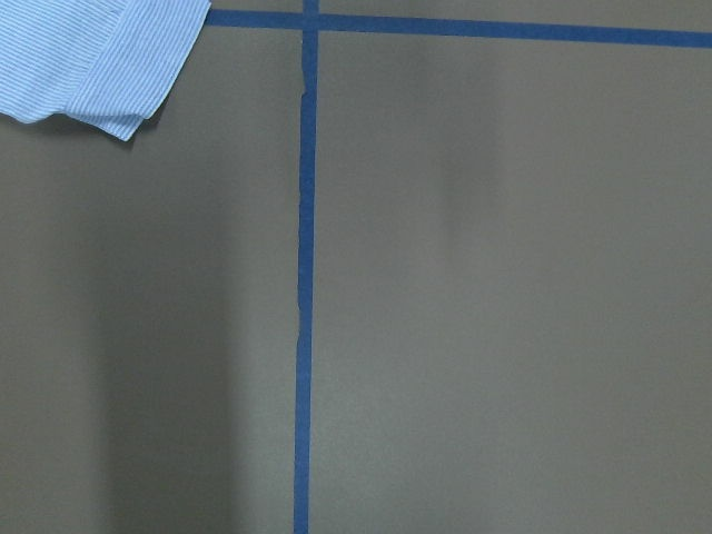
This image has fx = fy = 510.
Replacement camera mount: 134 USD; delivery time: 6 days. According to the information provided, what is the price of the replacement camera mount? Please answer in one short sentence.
The replacement camera mount costs 134 USD.
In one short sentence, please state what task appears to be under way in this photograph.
The task appears to involve handling a piece of fabric on a flat surface, possibly to fold it.
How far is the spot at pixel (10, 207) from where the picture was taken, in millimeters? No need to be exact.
Around 322 millimetres
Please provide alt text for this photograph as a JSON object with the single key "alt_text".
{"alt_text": "A grey surface marked with crossing strips of blue tape, with part of a light blue striped cloth in the upper left corner."}
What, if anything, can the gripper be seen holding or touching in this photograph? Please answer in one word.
Nothing
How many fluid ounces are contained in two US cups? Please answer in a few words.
16 US fluid ounces
